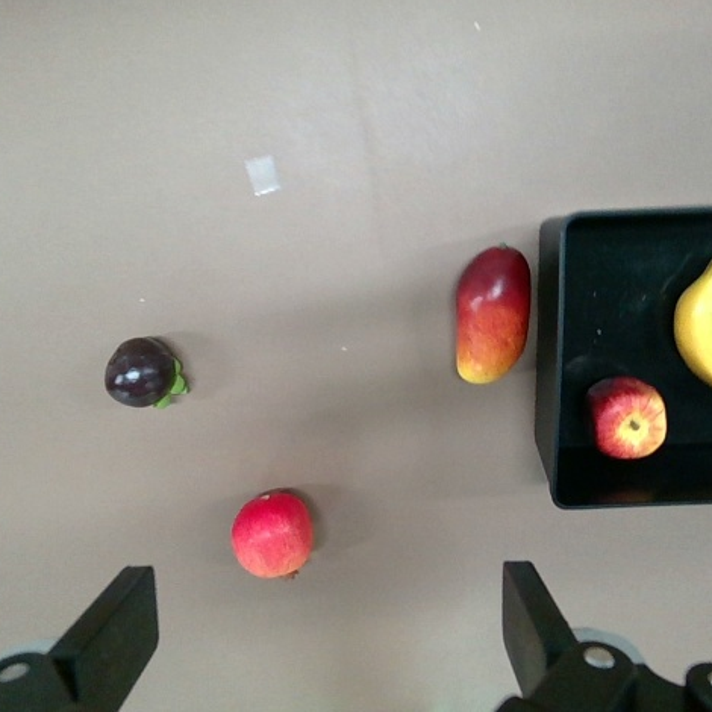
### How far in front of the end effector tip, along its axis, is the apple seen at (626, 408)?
34.8 cm from the fingertips.

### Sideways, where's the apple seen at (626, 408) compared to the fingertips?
Roughly 23.4 cm right for the apple seen at (626, 408).

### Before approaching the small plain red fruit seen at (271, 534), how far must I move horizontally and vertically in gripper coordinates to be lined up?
The sideways and vertical offset from the gripper's axis to the small plain red fruit seen at (271, 534) is 8.0 cm left and 13.5 cm down.

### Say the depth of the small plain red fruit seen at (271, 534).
53.9 cm or so.

